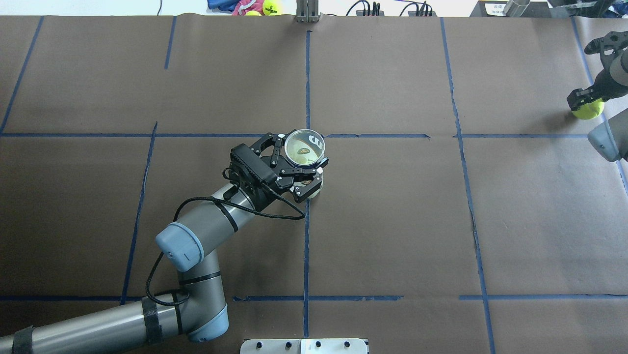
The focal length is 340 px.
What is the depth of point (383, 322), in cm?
73.9
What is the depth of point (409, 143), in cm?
89.5
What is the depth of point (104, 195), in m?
0.83
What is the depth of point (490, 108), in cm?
93.3
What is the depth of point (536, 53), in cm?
99.2
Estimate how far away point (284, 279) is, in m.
0.77
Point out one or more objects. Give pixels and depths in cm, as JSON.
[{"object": "blue cloth", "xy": [230, 5], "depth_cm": 116.7}, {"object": "pink cloth", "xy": [258, 6], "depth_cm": 114.8}, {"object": "aluminium frame post", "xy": [307, 12], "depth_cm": 99.4}, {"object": "silver metal cup", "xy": [513, 8], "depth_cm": 107.5}, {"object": "yellow tennis ball on desk", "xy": [270, 7], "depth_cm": 112.3}]
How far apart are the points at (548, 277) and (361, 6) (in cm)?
95.6
